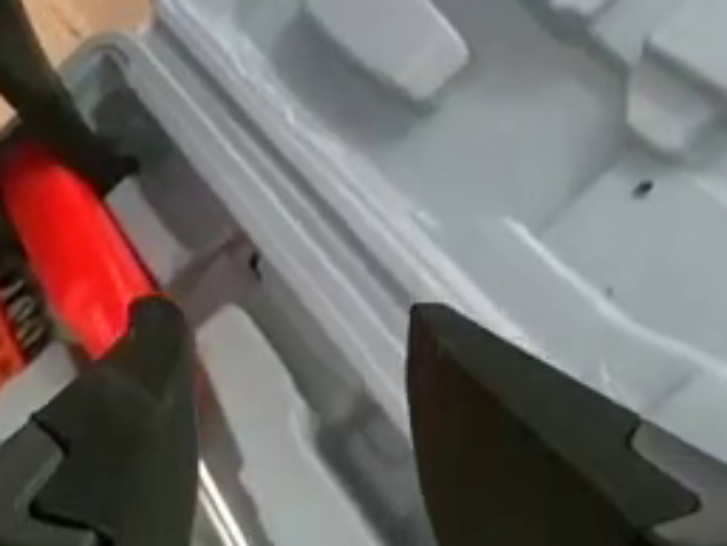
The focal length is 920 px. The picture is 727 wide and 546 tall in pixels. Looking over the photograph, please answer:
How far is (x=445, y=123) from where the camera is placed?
195mm

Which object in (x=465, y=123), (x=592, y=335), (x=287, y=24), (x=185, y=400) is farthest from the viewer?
(x=287, y=24)

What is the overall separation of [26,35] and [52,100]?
18mm

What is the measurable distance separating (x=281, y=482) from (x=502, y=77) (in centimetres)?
9.2

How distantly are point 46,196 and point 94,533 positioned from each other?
0.174m

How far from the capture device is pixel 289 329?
0.192 m

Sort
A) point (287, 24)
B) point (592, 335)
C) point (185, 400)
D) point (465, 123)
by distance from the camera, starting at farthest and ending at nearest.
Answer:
point (287, 24), point (465, 123), point (592, 335), point (185, 400)

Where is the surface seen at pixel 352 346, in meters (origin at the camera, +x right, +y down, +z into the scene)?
(-0.003, 0.013, 0.174)

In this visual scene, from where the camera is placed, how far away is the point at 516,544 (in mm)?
81

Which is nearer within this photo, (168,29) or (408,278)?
(408,278)

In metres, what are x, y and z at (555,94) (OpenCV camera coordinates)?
(0.037, -0.035, 0.184)

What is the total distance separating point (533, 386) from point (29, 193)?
0.548 feet

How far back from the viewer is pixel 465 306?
0.171 metres

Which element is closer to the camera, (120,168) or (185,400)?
(185,400)

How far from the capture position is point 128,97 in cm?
23.1

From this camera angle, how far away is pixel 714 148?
169 millimetres

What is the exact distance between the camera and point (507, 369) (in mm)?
89

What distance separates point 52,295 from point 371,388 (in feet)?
0.267

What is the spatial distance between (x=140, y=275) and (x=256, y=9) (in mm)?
74

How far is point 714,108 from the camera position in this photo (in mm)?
168

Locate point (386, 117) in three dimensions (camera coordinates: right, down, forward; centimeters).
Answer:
(0.4, -3.4, 20.2)

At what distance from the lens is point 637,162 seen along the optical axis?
17.2 centimetres

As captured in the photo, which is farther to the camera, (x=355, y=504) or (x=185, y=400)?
(x=355, y=504)
